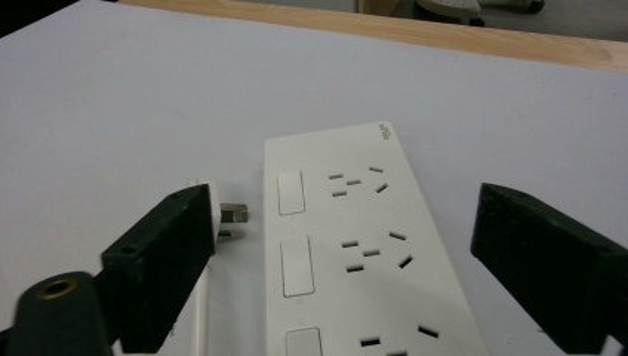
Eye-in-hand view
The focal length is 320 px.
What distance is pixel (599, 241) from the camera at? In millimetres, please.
Approx. 67 millimetres.

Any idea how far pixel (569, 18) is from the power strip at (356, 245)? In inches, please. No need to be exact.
Approx. 78 inches.

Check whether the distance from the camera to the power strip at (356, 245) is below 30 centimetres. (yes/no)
Yes.

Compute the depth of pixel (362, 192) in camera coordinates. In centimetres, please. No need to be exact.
Approx. 17 centimetres.

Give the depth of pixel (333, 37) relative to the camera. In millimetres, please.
Approx. 345 millimetres.

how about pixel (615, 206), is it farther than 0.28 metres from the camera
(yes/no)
No.

